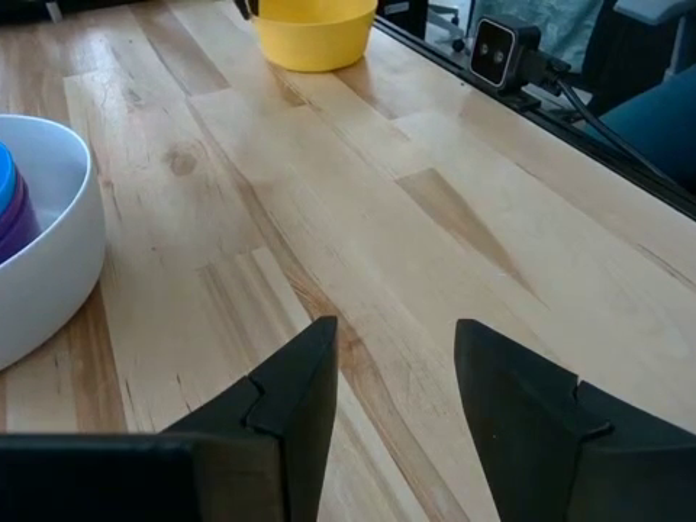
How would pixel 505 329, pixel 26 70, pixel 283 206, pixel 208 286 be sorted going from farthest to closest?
1. pixel 26 70
2. pixel 283 206
3. pixel 208 286
4. pixel 505 329

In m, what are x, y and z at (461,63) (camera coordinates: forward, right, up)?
(0.430, 0.105, 0.182)

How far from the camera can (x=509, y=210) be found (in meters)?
0.29

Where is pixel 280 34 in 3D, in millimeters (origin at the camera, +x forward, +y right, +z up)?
(420, -60, 202)

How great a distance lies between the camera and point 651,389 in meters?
0.20

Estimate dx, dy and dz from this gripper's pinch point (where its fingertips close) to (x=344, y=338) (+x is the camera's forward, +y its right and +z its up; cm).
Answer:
(11.3, -1.4, -1.7)

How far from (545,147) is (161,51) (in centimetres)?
38.7

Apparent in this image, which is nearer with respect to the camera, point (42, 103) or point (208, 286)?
point (208, 286)

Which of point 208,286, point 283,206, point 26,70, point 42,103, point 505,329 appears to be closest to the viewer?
point 505,329

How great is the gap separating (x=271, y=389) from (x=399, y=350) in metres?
0.15

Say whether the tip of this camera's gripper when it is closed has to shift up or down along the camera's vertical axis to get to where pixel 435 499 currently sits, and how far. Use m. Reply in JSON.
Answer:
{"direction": "down", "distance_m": 0.067}

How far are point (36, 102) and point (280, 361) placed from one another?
43.9 cm

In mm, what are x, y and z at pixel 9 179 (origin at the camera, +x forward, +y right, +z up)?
(212, -152, 37)

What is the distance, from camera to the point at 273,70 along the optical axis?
445mm

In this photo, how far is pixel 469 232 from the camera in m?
0.28

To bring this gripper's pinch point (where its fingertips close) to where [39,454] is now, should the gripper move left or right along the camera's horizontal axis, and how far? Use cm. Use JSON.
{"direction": "left", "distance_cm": 3.5}

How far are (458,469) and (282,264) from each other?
0.449ft

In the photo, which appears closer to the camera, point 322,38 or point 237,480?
point 237,480

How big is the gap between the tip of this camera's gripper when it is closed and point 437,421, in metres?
0.10

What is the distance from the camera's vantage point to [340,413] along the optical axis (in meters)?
0.19

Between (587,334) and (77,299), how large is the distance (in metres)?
0.24

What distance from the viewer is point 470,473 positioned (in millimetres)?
176

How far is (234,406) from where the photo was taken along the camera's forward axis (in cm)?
6.6

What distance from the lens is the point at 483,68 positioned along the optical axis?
38.2 cm

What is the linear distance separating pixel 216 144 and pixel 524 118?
0.24 meters

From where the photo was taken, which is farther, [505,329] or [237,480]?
[505,329]

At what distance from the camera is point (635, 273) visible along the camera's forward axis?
0.819ft
